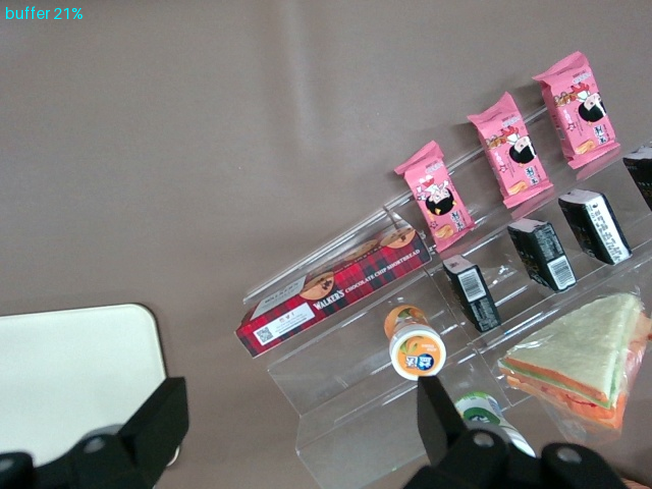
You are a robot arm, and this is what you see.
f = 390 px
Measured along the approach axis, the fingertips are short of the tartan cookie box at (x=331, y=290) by 11 in.
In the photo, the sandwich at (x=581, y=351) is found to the right of the gripper.
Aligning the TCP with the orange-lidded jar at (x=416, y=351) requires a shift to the right.
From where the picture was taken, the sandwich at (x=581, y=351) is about 14 in away.
